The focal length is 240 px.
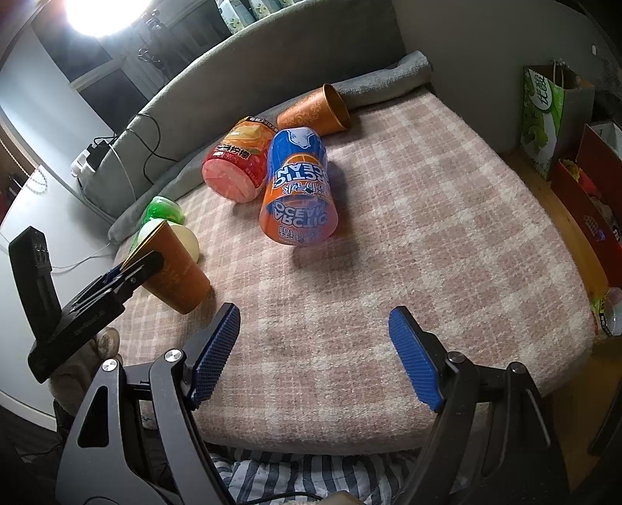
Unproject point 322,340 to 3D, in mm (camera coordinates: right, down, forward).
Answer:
(7, 72, 171)

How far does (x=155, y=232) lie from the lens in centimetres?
18.3

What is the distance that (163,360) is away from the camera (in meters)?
0.067

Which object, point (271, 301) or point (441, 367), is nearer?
point (441, 367)

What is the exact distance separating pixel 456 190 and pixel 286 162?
0.510ft

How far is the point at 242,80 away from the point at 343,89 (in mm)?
170

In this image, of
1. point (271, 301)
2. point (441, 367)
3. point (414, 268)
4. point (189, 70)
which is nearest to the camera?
point (441, 367)

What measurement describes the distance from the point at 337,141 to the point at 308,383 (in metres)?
0.278

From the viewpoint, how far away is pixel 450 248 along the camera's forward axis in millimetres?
160

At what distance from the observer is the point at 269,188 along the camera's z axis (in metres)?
0.194

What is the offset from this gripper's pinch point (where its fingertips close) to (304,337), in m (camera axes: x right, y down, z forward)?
(-0.007, 0.035, 0.049)

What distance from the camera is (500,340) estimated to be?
11.2 centimetres

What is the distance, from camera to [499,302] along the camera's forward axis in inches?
4.85

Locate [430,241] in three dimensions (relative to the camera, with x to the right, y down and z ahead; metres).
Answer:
(0.092, -0.004, 0.171)

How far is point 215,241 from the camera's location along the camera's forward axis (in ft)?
0.993

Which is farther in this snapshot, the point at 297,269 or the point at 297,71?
the point at 297,71

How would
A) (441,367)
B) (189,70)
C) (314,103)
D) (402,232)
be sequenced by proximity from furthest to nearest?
(189,70), (314,103), (402,232), (441,367)

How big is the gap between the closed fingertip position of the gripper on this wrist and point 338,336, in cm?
5.2

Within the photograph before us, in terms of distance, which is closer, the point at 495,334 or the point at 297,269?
the point at 495,334

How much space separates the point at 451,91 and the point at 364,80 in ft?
0.663

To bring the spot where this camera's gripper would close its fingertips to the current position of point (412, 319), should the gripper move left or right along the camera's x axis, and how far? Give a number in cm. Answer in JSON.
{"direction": "right", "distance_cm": 4.4}

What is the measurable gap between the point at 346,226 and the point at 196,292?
16.6 centimetres

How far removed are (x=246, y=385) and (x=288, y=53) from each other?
1.426 feet

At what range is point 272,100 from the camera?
1.157 feet

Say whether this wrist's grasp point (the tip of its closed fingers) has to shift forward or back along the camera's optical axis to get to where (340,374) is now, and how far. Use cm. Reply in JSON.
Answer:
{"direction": "forward", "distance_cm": 2.2}

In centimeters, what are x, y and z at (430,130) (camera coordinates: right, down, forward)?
(13.9, -13.5, 23.2)

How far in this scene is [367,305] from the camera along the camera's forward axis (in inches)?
6.68
